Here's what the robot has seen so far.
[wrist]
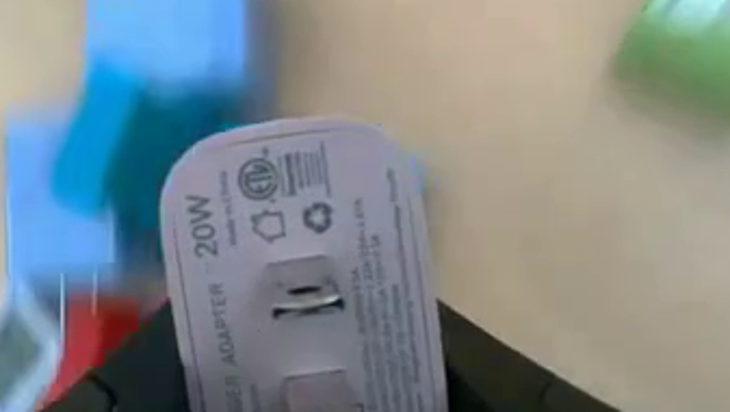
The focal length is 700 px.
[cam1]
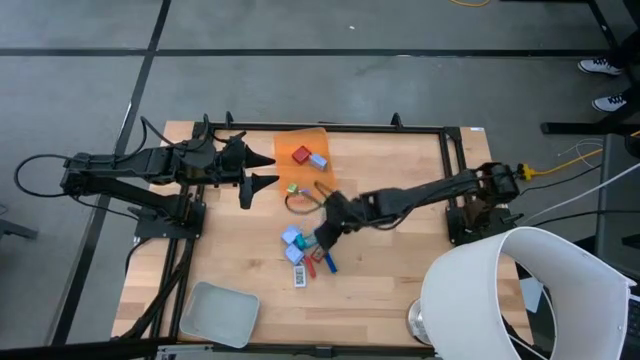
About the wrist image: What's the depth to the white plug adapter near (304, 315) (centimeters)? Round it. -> Roughly 7 centimeters from the viewpoint.
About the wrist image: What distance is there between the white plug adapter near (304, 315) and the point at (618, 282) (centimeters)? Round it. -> Around 14 centimeters.
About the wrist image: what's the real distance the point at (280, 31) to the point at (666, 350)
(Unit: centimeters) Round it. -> Somewhere around 14 centimeters.
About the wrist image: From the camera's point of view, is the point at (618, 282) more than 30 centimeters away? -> no
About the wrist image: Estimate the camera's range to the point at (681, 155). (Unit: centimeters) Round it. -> Roughly 19 centimeters from the viewpoint.
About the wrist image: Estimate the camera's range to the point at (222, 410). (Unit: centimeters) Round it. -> About 7 centimeters.
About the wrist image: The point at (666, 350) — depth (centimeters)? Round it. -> Its depth is about 19 centimeters.
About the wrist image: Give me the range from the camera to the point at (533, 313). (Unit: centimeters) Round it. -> Maybe 20 centimeters.
